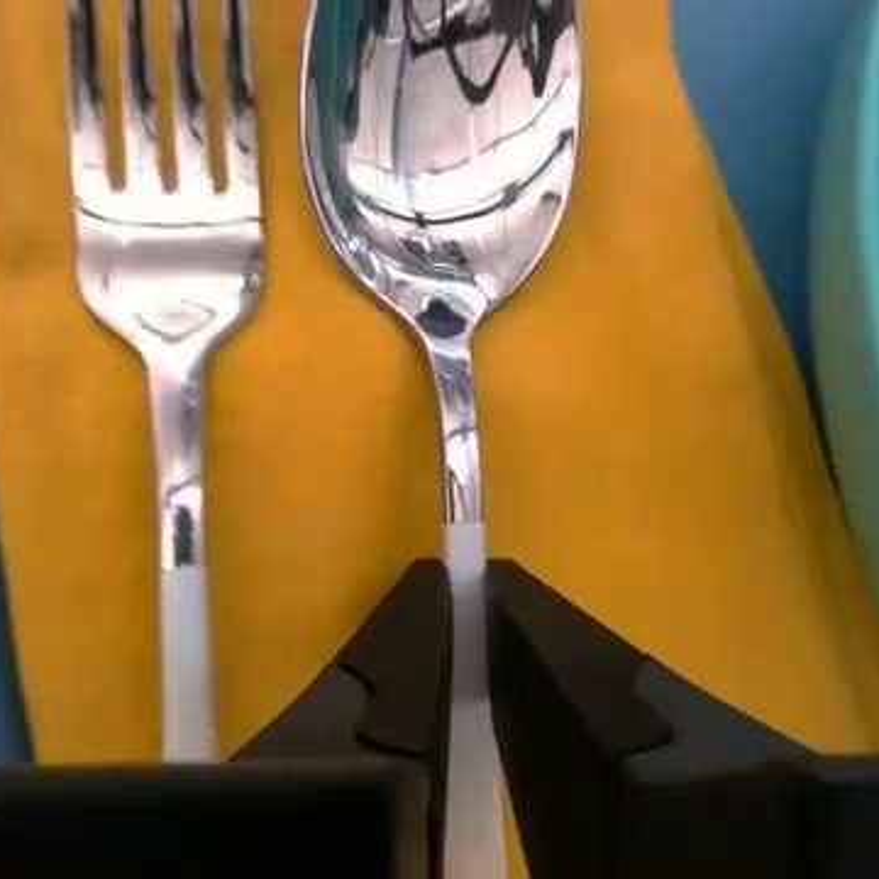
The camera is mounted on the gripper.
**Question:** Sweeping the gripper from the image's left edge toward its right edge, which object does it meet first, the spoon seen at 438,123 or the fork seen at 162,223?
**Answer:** The fork.

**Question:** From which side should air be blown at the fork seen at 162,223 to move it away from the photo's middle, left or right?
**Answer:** Right.

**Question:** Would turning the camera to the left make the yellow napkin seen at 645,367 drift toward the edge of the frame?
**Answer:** Yes.

